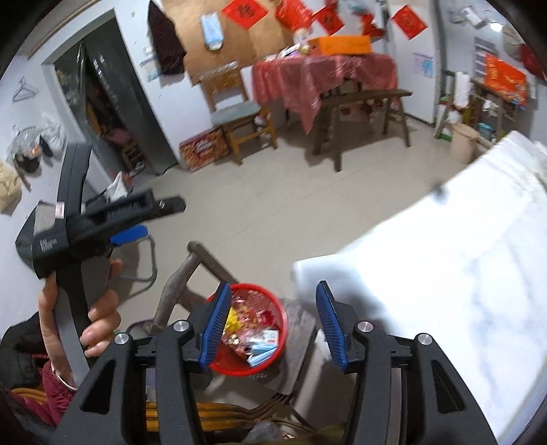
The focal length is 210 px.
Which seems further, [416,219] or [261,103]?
[261,103]

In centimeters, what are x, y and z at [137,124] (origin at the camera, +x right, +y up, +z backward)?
(-134.9, 104.5, -154.0)

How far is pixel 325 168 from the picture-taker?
1.303 meters

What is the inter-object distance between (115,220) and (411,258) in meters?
0.203

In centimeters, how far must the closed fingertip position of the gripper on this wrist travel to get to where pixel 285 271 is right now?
86.7

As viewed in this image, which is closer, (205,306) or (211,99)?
(205,306)

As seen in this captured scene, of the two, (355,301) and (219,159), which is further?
(219,159)

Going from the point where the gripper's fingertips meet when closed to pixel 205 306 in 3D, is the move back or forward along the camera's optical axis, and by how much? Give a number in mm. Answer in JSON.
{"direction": "back", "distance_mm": 37}

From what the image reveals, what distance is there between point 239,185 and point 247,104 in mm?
729

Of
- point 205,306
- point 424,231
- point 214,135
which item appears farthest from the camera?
point 214,135

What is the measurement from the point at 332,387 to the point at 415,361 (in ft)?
2.484

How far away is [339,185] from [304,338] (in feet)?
3.027

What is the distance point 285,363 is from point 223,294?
49.0 centimetres

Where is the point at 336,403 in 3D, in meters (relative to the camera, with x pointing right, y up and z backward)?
(0.223, -0.622, -0.542)

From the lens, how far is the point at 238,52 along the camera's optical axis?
1373 mm

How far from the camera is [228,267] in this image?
1106 mm

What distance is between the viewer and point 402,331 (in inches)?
3.74

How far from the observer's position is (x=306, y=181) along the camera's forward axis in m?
1.291

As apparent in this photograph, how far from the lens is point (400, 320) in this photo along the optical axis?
3.86 inches

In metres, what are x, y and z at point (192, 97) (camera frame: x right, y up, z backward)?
(-0.749, 1.212, -1.525)

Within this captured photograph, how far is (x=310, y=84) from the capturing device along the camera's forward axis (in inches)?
39.76

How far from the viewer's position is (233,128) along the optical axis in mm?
1679

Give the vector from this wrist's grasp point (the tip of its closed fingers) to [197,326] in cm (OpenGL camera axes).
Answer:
(-3.4, -0.4, 5.1)

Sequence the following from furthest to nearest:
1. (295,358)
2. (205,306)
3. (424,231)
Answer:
(295,358) → (424,231) → (205,306)

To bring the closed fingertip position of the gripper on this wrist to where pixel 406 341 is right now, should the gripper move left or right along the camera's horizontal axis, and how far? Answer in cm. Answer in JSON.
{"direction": "right", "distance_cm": 5.5}

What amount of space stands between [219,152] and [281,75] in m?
0.954

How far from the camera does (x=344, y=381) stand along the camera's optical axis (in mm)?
587
